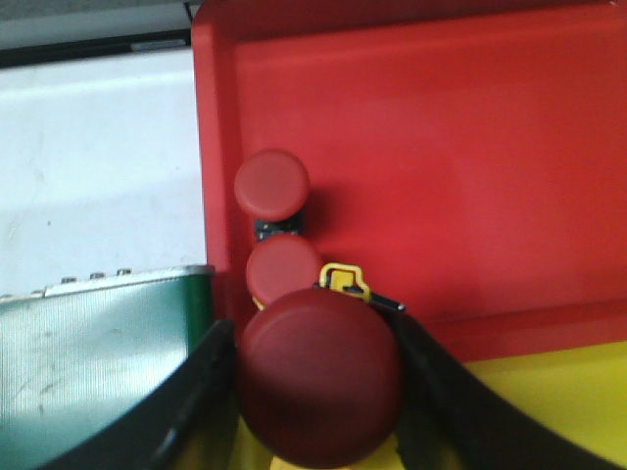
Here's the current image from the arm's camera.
**Question:** Check whether the distance from the camera to the surface at (438, 204) is below 20 centimeters. Return JSON.
**Answer:** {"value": false}

**Question:** What distance separates the surface at (257, 360) from the camera? Report lengths in cm. Return JSON.
**Answer:** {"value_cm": 10.2}

**Question:** Under 60 centimeters from the camera, the surface at (512, 57)? Return JSON.
**Answer:** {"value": true}

**Question:** Where along the depth axis is the surface at (510, 94), counting from the camera? Report lengths in cm. Return JSON.
**Answer:** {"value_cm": 33.9}

**Question:** If I'm looking through this camera, how far away is the surface at (498, 266)? Report lengths in cm. Return JSON.
**Answer:** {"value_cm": 30.7}

**Question:** the depth at the surface at (244, 117)? Report lengths in cm. Return JSON.
**Answer:** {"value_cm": 33.6}

